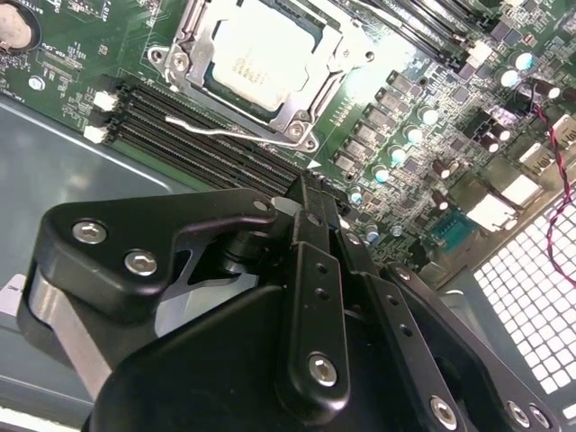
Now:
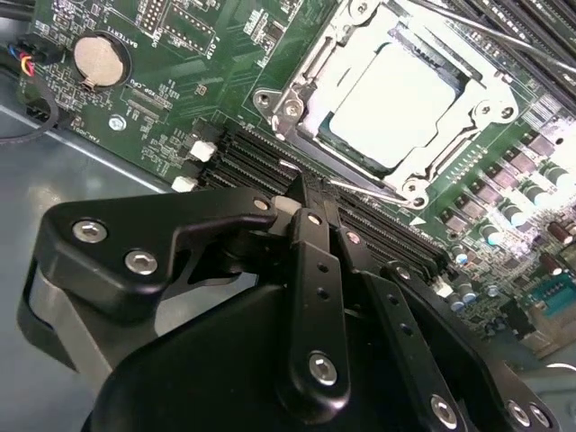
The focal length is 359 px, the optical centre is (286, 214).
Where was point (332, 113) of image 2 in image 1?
[213, 63]
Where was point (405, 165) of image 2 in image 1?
[286, 108]
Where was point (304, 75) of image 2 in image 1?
[183, 30]
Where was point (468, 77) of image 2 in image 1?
[324, 24]
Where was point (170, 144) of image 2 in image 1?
[85, 101]
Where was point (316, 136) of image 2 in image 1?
[204, 85]
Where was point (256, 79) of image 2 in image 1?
[147, 38]
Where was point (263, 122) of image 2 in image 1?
[160, 77]
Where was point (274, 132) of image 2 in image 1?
[169, 84]
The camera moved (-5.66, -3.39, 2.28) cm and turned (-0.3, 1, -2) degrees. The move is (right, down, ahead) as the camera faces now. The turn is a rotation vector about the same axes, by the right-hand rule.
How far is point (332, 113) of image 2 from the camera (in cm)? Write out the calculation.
Same point in image 1: (213, 63)
Lens distortion: small
Without the rotation = (213, 63) rotated by (0.3, -1, 2) degrees = (212, 58)
Shift in x = 212 - 332 = -120 px
Pixels from centre = 212 - 286 = -74 px
Depth = (focal length * move right - pixels from centre * move ahead) / shift = (359 * (-5.66) - (-74) * 2.28) / (-120) = (-2031.94 - (-168.72)) / (-120) = -1863.22 / (-120) = 15.5 cm
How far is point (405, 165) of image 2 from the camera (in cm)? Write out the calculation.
Same point in image 1: (286, 108)
Lens distortion: small
Without the rotation = (286, 108) rotated by (0.3, -1, 2) degrees = (283, 106)
Shift in x = 283 - 405 = -122 px
Pixels from centre = 283 - 286 = -3 px
Depth = (focal length * move right - pixels from centre * move ahead) / shift = (359 * (-5.66) - (-3) * 2.28) / (-122) = (-2031.94 - (-6.84)) / (-122) = -2025.1 / (-122) = 16.6 cm
